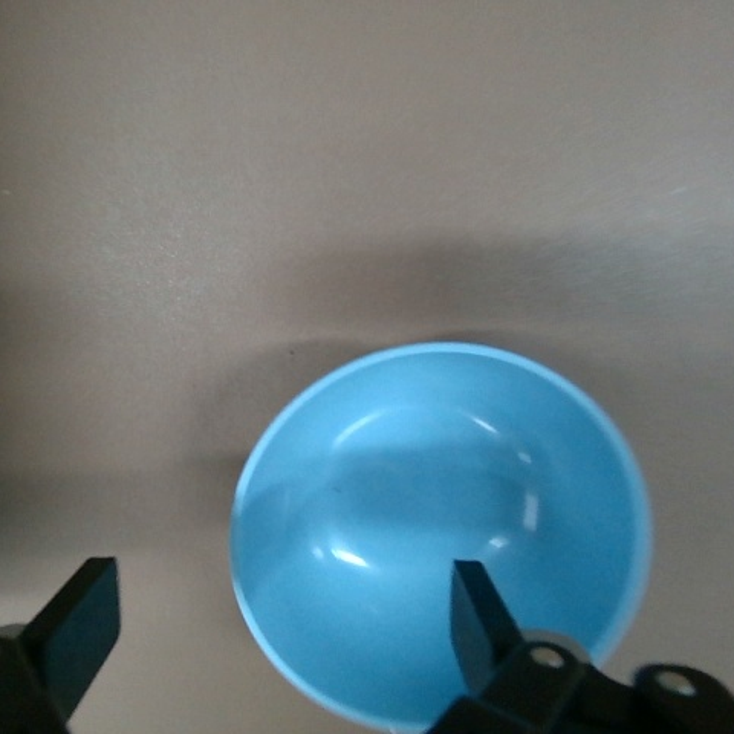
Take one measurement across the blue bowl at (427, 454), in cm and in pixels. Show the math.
True span ≈ 13.7 cm
Edges: (239, 600), (630, 454)
Apparent span = √((630 - 239)² + (600 - 454)²) = 417 px
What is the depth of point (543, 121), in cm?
21.4
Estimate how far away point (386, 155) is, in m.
0.216
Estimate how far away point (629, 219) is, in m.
0.220
